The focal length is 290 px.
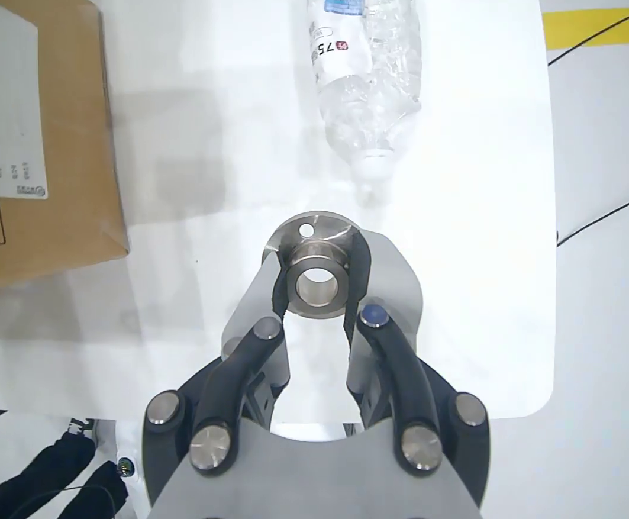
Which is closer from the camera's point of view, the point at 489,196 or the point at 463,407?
the point at 463,407

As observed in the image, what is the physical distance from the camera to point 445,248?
0.234m

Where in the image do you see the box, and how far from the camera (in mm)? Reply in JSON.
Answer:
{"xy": [41, 123], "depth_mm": 208}

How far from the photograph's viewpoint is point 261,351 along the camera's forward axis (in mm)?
85

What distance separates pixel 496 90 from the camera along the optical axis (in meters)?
0.205

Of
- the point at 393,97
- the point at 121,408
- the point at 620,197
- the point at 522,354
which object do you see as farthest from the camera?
the point at 620,197

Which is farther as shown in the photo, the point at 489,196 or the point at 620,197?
the point at 620,197

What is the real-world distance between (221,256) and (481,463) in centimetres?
24.9

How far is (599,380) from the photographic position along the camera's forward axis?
77.8 cm

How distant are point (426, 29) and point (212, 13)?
183mm

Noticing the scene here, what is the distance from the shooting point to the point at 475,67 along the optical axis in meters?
0.204

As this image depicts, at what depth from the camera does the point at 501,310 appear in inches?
9.19

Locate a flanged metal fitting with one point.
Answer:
[316, 271]

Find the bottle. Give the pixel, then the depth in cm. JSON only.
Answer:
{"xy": [366, 46], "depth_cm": 17.8}

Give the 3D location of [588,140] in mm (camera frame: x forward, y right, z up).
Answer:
(668, 734, 312)

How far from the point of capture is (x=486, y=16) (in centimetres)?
19.5

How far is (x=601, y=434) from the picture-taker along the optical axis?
2.650 feet

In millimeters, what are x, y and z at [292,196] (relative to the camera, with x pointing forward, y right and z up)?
(250, -20, 52)

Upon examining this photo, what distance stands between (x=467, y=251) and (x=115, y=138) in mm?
337

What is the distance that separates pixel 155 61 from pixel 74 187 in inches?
5.15
